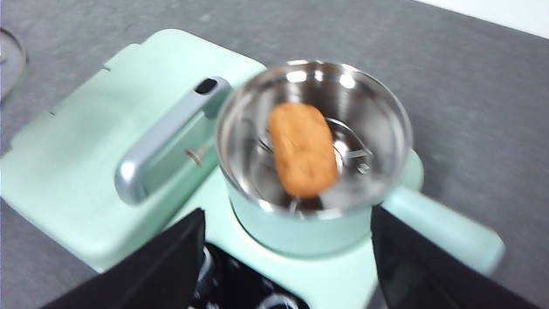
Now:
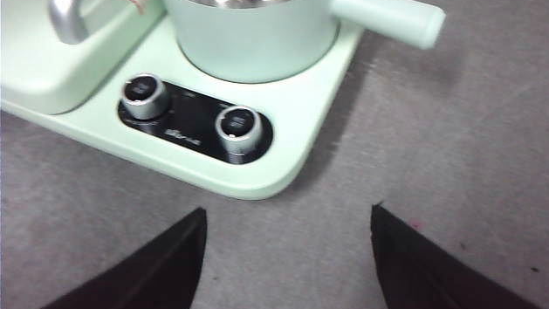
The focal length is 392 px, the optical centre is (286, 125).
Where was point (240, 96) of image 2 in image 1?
[284, 274]
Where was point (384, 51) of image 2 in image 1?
hidden
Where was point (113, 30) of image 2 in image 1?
[170, 188]
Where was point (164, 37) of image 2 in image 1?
[218, 184]
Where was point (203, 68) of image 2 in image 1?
[251, 231]
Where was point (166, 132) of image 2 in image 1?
[207, 305]
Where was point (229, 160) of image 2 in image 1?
out of view
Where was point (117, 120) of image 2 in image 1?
hidden
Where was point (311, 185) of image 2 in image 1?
out of view
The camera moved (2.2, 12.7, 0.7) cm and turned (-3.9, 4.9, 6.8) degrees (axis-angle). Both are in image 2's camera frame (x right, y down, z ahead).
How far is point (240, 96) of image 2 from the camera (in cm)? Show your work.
Same point in image 1: (284, 274)
Lens distortion: small
Without the rotation = (284, 274) rotated by (3.9, -4.9, -6.8) degrees = (267, 246)
Parallax in y = 246 - 96 = 150 px
Pixels from centre = 246 - 125 = 121 px
Depth = (focal length × move down - pixels from centre × move ahead) / parallax = (392 × 12.7 - 121 × 0.7) / 150 = (4978.4 - 84.7) / 150 = 4893.7 / 150 = 32.6 cm
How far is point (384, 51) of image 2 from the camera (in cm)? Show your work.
Same point in image 1: hidden, so can't triangulate
Depth ≈ 43.0 cm
